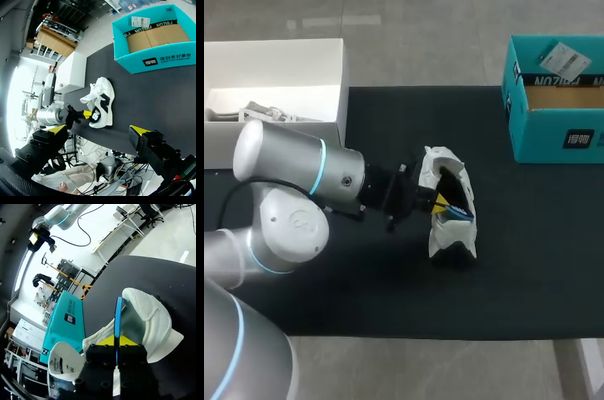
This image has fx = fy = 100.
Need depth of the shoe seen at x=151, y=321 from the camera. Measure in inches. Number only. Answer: 3.7
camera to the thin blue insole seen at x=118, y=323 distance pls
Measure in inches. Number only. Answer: 4.2
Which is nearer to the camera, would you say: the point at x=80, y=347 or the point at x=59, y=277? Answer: point at x=80, y=347
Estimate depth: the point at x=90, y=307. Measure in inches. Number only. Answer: 19.8
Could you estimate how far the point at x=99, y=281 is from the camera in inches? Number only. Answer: 23.2
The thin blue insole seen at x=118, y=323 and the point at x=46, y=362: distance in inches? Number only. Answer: 20.4
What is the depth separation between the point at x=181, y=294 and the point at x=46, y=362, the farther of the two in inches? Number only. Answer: 9.8
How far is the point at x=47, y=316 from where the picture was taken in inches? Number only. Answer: 130.6
